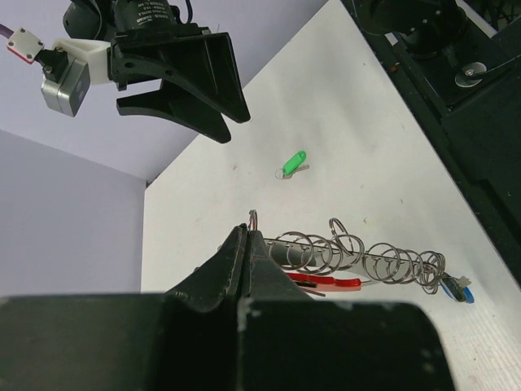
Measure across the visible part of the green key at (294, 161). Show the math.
True span ~ 4.9 cm
Opposite edges: (283, 173), (304, 152)
Span in pixels = sqrt((304 - 283)**2 + (173 - 152)**2) = 30 px
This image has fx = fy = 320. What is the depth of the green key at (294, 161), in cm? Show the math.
Distance = focal length * true span / span in pixels = 320 * 4.9 / 30 = 52.3 cm
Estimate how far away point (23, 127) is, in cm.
75.7
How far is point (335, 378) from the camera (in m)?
0.03
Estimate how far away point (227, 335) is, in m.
0.05
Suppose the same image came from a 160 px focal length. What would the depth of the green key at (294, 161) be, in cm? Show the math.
Distance = focal length * true span / span in pixels = 160 * 4.9 / 30 = 26.1 cm
